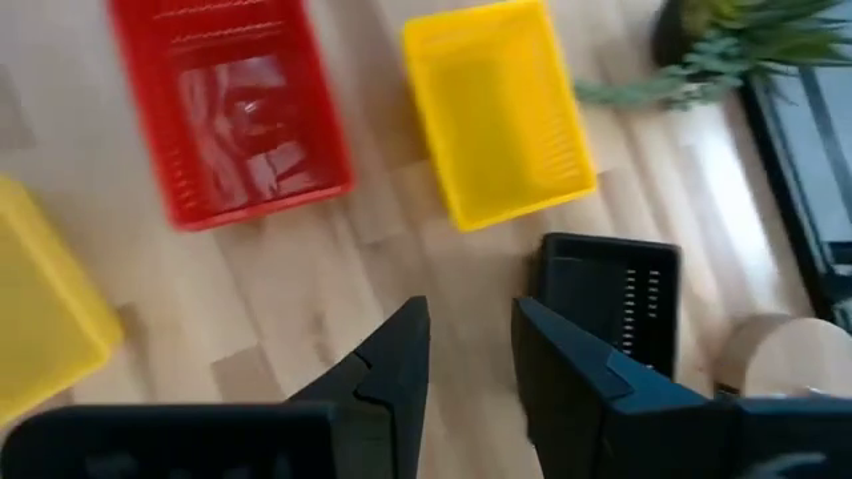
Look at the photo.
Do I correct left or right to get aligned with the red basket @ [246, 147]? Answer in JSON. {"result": "left"}
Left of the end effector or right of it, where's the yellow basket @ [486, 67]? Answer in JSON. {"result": "right"}
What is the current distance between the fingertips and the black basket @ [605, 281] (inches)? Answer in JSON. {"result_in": 12.5}
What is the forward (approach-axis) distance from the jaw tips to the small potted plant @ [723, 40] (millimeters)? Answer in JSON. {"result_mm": 291}
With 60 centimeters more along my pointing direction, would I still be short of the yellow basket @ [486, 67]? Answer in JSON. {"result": false}
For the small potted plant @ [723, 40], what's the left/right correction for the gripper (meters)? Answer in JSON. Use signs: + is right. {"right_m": 0.226}
